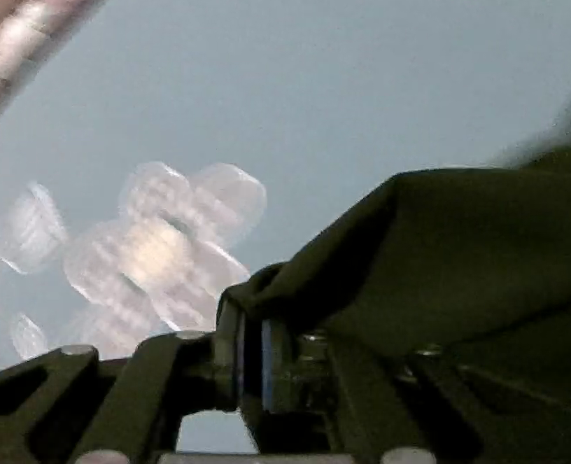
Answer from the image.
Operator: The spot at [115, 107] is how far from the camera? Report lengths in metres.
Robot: 0.480 metres.
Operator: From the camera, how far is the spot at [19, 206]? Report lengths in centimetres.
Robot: 50.4 centimetres.
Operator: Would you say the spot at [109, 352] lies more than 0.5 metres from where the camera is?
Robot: No.
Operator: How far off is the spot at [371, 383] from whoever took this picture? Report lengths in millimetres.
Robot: 86 millimetres.
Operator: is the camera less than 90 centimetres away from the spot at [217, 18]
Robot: Yes.
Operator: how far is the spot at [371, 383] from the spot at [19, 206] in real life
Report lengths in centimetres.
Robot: 51.2 centimetres.
